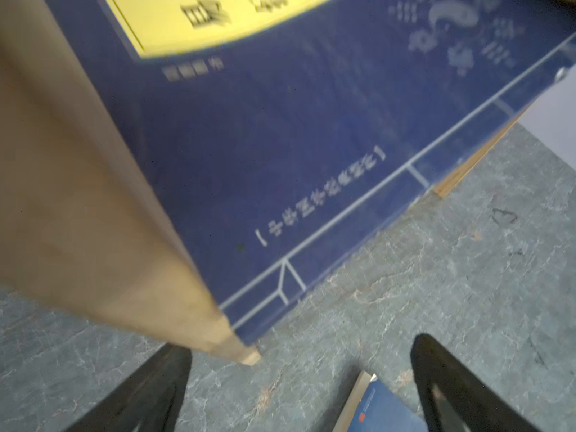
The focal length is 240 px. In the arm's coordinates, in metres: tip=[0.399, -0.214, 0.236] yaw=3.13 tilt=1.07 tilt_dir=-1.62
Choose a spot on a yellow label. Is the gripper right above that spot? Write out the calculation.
Yellow label: at (168, 27)
Spot straight below the gripper: (281, 379)
Error right in the picture ≈ -0.052 m
Error up in the picture ≈ 0.095 m
Picture right, in the arm's axes = (cos(yaw), sin(yaw)) = (cos(3.13), sin(3.13)) = (-1.000, 0.012)
Picture up, in the arm's axes = (-sin(yaw), cos(yaw)) = (-0.012, -1.000)
Move = error right * picture right + error up * picture up = -0.052 * (-1.000, 0.012) + 0.095 * (-0.012, -1.000) = (0.051, -0.096) m
Goal = tip + move = (0.399, -0.214) + (0.051, -0.096) = (0.450, -0.310) m
Length of the move = sqrt(0.051^2 + (-0.096)^2) = 0.109 m
Lined up (within 0.02 m)? 0.109 >= 0.02, so no
